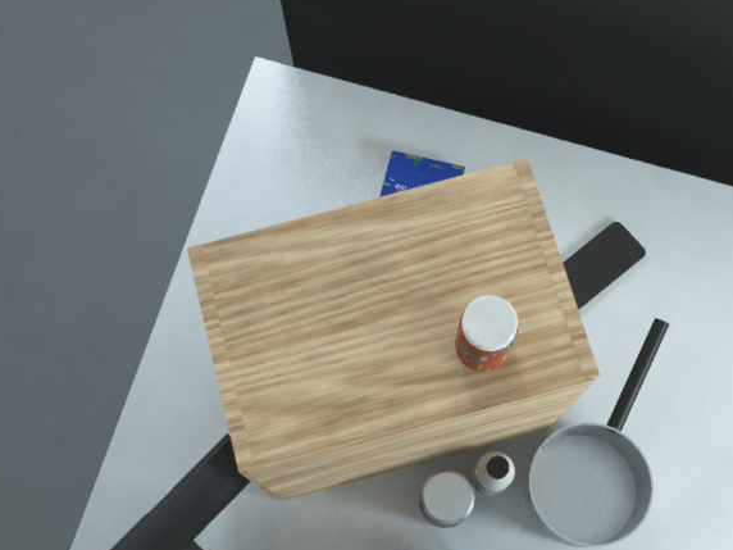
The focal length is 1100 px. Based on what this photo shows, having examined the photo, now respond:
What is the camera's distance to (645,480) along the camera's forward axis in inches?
61.31

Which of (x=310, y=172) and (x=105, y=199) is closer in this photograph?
(x=310, y=172)

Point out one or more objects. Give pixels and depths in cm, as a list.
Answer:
- jar (486, 333): 114.0 cm
- pot (595, 471): 162.2 cm
- phone (601, 262): 170.5 cm

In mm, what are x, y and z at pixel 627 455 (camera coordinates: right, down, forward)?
(377, 262, 1603)

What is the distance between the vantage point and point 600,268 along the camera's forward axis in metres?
1.702

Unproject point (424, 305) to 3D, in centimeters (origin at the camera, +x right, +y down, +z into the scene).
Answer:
(6.7, 3.6, 127.3)

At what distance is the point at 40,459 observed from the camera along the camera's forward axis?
2545mm

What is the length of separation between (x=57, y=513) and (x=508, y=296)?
1.604 metres

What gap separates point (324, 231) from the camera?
4.268ft

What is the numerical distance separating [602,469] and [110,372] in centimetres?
136.6

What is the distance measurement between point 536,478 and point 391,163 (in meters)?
0.534

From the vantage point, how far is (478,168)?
176.1 cm

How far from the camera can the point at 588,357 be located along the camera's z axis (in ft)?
4.102

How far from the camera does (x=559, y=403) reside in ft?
4.471

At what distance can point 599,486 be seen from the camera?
1.616 meters

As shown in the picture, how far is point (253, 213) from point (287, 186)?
71mm

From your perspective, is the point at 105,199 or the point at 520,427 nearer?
the point at 520,427

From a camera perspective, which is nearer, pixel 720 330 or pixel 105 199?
pixel 720 330
